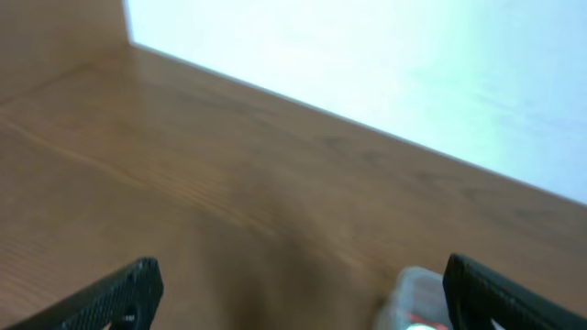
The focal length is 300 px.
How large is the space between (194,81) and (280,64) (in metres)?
0.19

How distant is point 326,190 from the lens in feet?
1.65

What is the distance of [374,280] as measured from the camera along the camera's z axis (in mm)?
404

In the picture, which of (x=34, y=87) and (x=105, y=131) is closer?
(x=105, y=131)

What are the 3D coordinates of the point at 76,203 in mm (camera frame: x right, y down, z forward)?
(-294, 50, 394)

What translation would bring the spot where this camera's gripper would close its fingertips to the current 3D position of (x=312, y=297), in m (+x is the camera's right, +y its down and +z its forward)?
(0.021, 0.130, 0.274)

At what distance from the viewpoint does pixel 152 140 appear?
1.645ft

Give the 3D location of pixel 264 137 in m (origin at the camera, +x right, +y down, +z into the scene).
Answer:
(-0.060, -0.053, 0.566)

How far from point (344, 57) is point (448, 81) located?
0.654ft

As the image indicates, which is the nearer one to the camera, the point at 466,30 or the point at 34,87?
the point at 466,30

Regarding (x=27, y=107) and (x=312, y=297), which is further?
(x=27, y=107)

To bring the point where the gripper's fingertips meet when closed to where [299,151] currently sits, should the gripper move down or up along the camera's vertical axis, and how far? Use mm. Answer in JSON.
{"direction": "up", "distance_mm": 60}

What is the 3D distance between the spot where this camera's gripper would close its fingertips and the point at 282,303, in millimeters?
294

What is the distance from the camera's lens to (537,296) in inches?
2.58

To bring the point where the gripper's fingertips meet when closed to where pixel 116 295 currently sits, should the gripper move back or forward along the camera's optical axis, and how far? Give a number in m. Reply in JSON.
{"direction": "back", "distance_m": 0.022}

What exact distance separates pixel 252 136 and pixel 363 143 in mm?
228

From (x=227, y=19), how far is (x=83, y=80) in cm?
30.9

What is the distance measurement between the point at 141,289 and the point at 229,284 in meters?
0.30

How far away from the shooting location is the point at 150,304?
90mm

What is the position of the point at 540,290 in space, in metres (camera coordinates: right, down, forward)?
(0.370, 0.188, 0.446)

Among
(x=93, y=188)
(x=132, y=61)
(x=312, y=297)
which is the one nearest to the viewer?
(x=312, y=297)

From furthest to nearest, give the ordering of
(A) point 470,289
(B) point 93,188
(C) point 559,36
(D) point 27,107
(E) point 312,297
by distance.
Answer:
(D) point 27,107
(C) point 559,36
(B) point 93,188
(E) point 312,297
(A) point 470,289

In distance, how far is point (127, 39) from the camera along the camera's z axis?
700 mm

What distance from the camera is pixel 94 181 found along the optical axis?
1.386 feet

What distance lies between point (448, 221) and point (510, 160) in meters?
0.23

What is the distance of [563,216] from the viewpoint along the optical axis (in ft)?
1.90

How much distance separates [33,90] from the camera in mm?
529
